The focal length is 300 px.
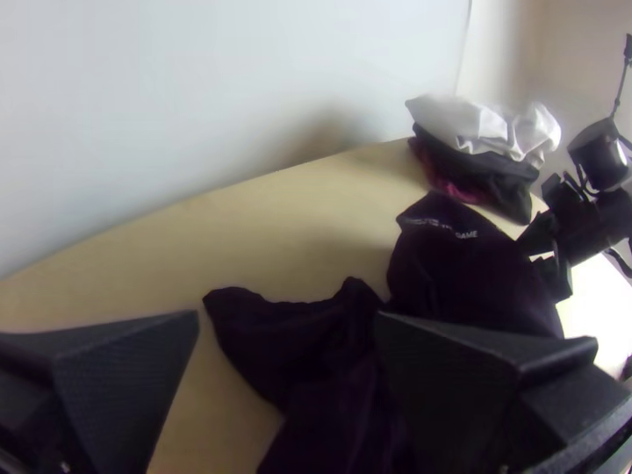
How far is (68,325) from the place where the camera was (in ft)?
0.81

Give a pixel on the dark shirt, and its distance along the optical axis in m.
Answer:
(322, 351), 0.235 m

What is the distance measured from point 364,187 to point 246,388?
1.164 ft

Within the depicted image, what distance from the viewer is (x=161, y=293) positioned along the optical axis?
300 millimetres

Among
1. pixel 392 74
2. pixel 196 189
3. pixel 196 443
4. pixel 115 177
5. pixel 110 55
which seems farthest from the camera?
pixel 392 74

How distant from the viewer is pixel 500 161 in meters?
0.46

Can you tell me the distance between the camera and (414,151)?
0.59m

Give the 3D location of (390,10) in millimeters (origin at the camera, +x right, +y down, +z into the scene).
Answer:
(189, -527, 547)

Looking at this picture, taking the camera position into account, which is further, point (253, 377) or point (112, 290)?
point (112, 290)

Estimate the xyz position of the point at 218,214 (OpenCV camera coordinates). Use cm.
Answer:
(-13.5, -3.2, 40.5)

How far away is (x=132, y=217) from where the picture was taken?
0.49 metres

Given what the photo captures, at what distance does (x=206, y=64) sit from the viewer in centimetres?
41.5

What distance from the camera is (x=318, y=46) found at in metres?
0.52

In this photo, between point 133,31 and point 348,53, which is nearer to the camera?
point 133,31

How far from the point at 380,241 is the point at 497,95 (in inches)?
46.96

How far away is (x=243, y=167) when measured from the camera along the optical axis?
0.59 meters

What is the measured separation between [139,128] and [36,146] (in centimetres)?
17.9

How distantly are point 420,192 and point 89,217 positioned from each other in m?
0.58
